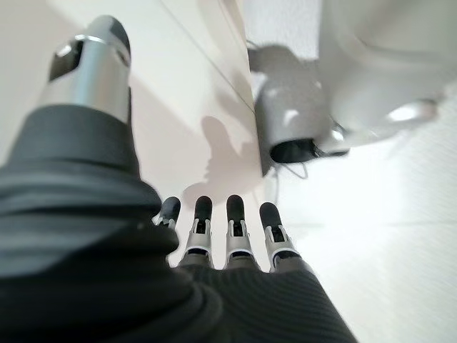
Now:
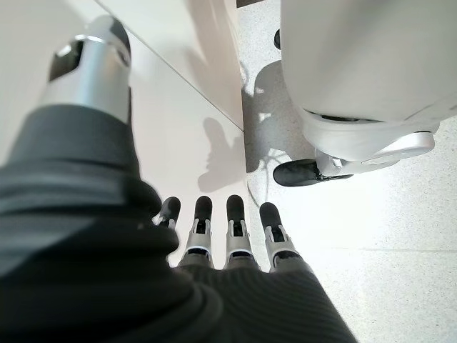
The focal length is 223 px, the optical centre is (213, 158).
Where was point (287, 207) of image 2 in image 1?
[301, 186]
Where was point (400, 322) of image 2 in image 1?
[426, 297]
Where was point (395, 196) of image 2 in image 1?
[415, 168]
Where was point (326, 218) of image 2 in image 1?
[343, 195]
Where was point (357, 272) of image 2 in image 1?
[378, 248]
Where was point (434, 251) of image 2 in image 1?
out of view
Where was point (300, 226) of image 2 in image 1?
[315, 204]
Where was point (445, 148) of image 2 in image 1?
out of view
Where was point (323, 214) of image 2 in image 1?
[339, 191]
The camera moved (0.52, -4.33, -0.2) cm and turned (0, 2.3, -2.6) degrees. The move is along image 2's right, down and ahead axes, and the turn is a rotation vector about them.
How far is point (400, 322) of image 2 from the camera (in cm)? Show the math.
Same point in image 1: (426, 297)
Lens distortion: too large to triangulate
Depth by eye ~ 46.4 cm
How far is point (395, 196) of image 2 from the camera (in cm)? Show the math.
Same point in image 1: (415, 168)
Lens distortion: too large to triangulate
Depth by eye ~ 50.3 cm
